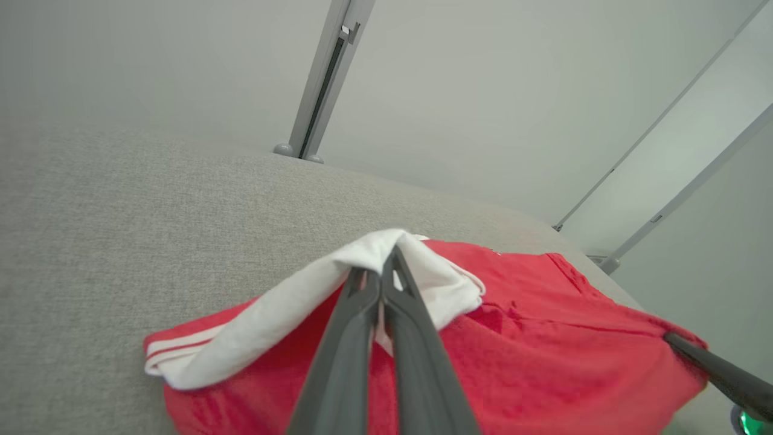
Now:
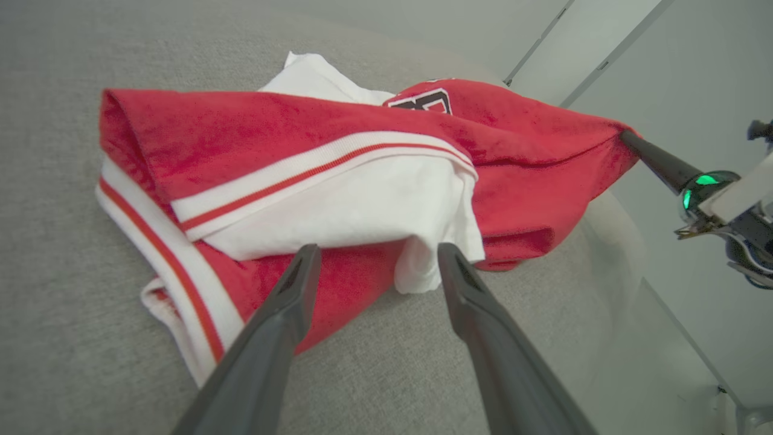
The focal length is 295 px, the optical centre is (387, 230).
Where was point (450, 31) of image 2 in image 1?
[505, 183]
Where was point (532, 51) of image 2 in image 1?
[580, 200]
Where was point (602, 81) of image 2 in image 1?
[656, 231]
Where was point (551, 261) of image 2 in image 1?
out of view
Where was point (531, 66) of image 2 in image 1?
[579, 213]
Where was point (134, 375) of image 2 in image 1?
out of view
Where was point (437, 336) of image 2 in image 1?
out of view
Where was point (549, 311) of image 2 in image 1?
out of view
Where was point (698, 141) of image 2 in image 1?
out of view
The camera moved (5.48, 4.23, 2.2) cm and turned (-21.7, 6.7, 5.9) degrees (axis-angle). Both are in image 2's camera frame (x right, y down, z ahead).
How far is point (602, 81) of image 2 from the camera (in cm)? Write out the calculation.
In image 1: (656, 231)
Lens distortion: too large to triangulate
Estimated depth ~ 96.9 cm
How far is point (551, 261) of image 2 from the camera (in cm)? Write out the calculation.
In image 1: out of view, so can't triangulate
Estimated depth ~ 27.7 cm
